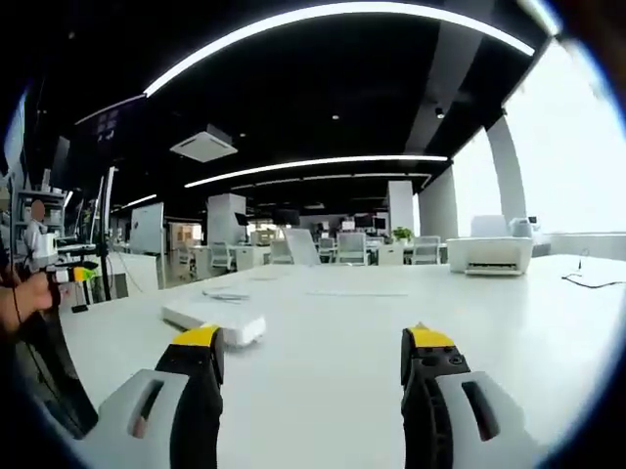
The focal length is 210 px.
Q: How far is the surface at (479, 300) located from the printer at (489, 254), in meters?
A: 0.419
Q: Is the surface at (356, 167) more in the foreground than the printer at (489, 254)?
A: no
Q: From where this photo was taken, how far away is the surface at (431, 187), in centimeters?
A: 522.3
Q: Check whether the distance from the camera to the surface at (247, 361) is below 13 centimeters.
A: no
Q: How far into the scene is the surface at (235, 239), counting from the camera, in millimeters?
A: 5863
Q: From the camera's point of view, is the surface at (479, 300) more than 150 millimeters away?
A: yes
